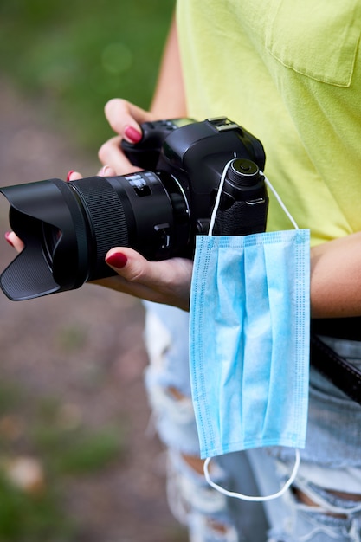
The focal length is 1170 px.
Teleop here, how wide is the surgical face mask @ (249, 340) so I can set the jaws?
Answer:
9.4 centimeters
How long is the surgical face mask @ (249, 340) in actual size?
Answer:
25.4 centimeters
